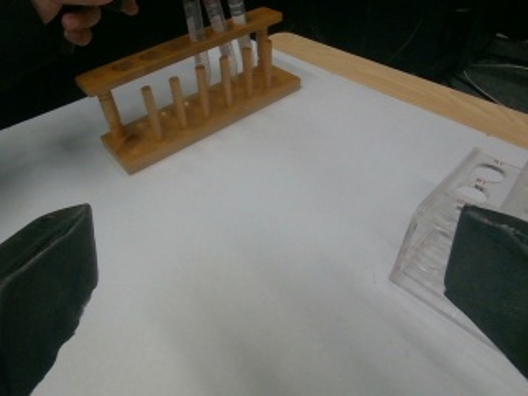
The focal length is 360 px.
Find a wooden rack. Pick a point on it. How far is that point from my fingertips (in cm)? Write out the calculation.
Where the fingertips would meet: at (262, 218), depth: about 11.2 cm
Wooden rack: at (142, 141), depth: about 37.7 cm
Forward = object depth - fingertip depth = 37.7 - 11.2 = 26.5 cm
Right of the fingertips: about -10.4 cm
Down from the fingertips: about -6.6 cm
Distance = sqrt(forward^2 + right^2 + down^2) = sqrt(26.5^2 + (-10.4)^2 + (-6.6)^2) = 29.2 cm
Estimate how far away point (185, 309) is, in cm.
25.3
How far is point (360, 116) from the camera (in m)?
0.40
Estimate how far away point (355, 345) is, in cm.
22.4
